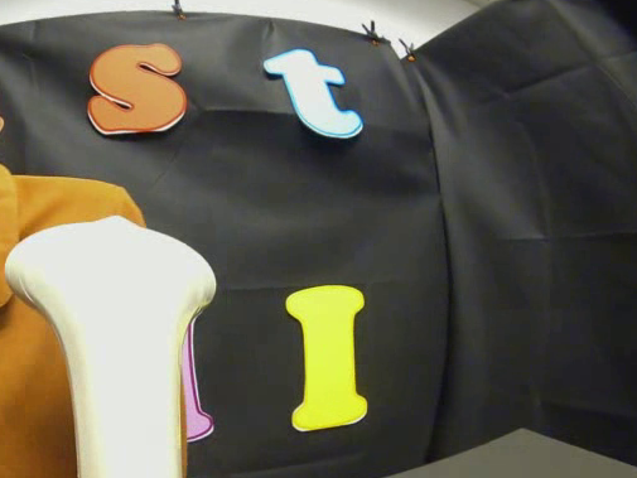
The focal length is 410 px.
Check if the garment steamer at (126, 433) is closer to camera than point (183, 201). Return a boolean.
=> True
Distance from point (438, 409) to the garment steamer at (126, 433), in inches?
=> Looks like 38.3 inches.
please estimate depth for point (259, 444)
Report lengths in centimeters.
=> Maybe 69.4 centimeters.
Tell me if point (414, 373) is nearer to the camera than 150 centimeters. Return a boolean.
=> True
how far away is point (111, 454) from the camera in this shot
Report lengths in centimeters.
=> Around 9.0 centimeters.
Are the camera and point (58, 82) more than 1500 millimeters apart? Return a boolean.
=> False
